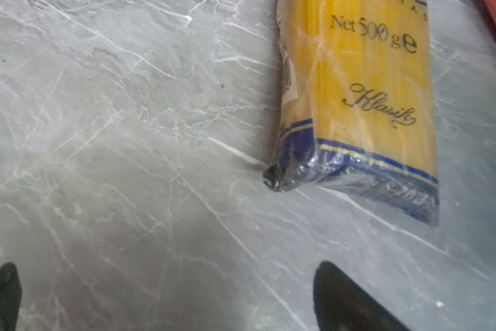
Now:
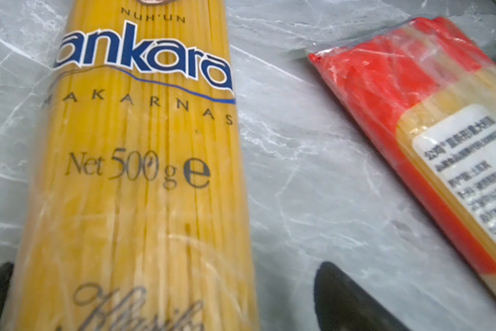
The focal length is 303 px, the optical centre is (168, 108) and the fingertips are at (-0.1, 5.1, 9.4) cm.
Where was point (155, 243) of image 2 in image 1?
[389, 74]
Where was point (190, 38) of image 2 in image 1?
out of view
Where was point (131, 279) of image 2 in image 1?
[379, 87]
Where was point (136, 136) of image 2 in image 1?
[372, 13]
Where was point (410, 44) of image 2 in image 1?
out of view
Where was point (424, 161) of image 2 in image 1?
out of view
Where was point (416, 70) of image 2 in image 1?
out of view
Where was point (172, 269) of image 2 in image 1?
[399, 89]
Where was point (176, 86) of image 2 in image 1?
out of view
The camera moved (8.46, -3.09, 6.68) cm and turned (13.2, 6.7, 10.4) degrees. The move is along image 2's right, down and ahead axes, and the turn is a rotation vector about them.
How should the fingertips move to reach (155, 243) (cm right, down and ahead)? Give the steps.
Match in image 1: (389, 74)
Lens distortion: small
Corrected for the turn = (389, 74) rotated by (-13.2, -6.7, -10.4) degrees = (334, 111)
Disparity in x = 334 - 155 = 179 px
Pixels from centre = 334 - 168 = 166 px
Depth = (focal length * move right - pixels from centre * move ahead) / disparity = (303 * 8.46 - 166 * 6.68) / 179 = (2563.38 - 1108.88) / 179 = 1454.5 / 179 = 8.1 cm
Right of the camera ≈ -0.3 cm
Down from the camera ≈ 3.4 cm
From the fingertips = (right, down, depth) - fingertips = (-0.3, 3.4, 8.1) - (-0.1, 5.1, 9.4) = (-0.2, -1.7, -1.3) cm
Is that point where the fingertips would close? no
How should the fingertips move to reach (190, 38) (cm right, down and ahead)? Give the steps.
Match in image 1: out of view, so can't triangulate
Depth by eye ≈ 12.5 cm
Right of the camera ≈ 0.9 cm
Down from the camera ≈ -2.7 cm
From the fingertips = (right, down, depth) - fingertips = (0.9, -2.7, 12.5) - (-0.1, 5.1, 9.4) = (1.0, -7.8, 3.1) cm
Is that point where the fingertips would close? no
